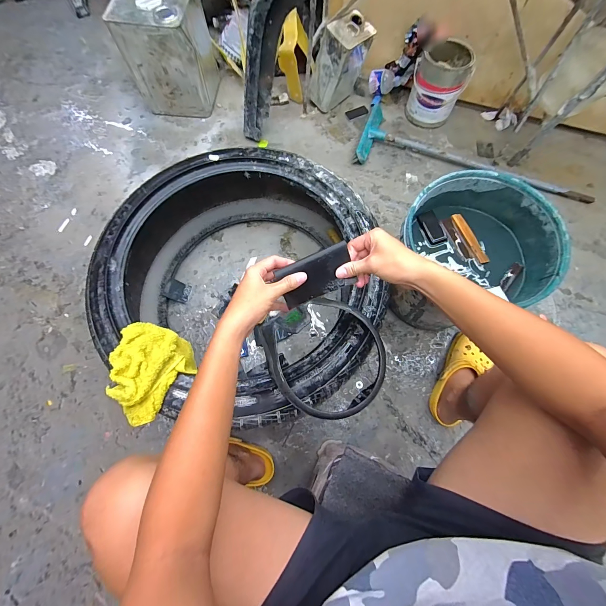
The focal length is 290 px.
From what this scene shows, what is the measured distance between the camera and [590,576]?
0.671 ft

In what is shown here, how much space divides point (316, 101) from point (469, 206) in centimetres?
77.6

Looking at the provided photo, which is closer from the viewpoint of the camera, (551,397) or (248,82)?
(551,397)

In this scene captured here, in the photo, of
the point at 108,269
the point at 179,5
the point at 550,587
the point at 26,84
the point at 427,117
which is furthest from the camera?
the point at 26,84

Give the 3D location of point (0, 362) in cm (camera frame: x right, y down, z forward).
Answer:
(-84.6, 16.4, 81.9)

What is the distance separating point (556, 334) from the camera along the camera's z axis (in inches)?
11.60

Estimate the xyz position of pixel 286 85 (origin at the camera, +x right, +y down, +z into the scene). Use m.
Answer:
(-0.063, -0.865, 1.121)

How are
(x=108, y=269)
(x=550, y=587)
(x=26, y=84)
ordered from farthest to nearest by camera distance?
(x=26, y=84) → (x=108, y=269) → (x=550, y=587)

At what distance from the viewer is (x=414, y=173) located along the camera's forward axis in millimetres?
1019

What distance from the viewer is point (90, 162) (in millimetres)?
1043

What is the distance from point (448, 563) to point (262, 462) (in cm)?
47.8

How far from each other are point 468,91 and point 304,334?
110.7 centimetres

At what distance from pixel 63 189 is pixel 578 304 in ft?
5.673

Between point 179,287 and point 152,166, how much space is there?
1.654 ft

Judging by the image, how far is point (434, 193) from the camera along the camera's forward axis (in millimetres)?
626

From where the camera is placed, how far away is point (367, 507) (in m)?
0.521

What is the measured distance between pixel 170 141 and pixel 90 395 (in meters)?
0.904

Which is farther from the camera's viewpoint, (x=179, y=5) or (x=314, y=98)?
(x=314, y=98)

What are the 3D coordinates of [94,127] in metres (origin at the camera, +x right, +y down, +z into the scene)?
(-0.805, -0.681, 1.104)

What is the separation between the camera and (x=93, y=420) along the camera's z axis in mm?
770

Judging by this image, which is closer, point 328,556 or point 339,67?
point 328,556

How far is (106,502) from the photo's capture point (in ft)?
1.014

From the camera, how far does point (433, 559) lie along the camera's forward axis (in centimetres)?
31.2
